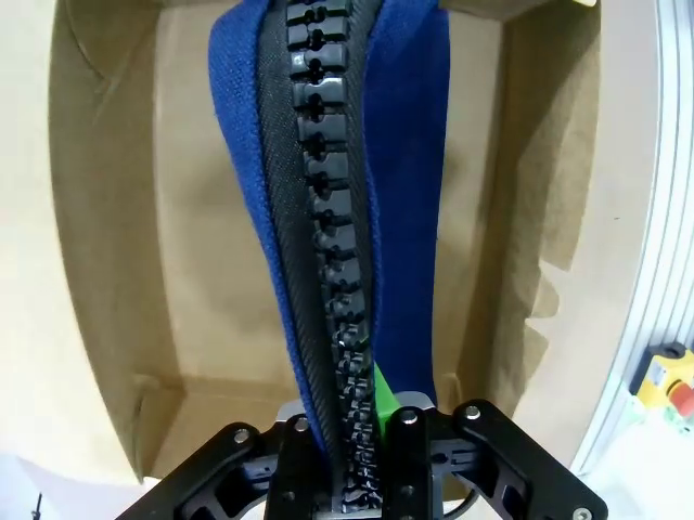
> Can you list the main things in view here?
Gripper, blue fabric item, black zipper, cardboard box, red-and-yellow button
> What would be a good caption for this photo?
A robot gripper holds a blue fabric item with a chunky black zipper over a cardboard box.
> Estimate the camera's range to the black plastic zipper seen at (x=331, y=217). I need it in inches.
2.9 inches
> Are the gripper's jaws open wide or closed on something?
The jaws look closed on the item between them.
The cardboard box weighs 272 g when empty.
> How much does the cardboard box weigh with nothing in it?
272 g
